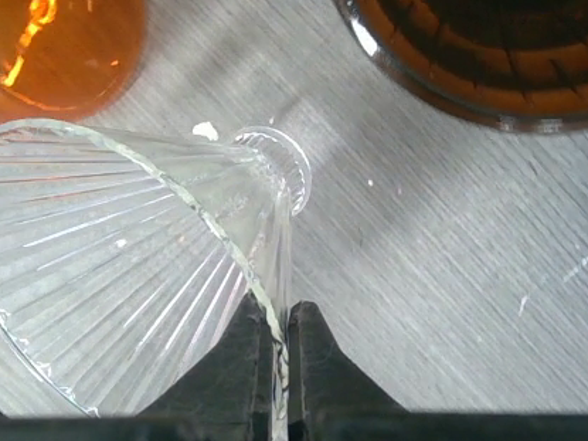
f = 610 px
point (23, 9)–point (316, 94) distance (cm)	11.9
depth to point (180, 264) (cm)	17.5
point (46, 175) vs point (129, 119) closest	point (46, 175)
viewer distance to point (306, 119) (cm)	23.5
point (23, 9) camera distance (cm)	24.0
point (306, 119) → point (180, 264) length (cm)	8.7
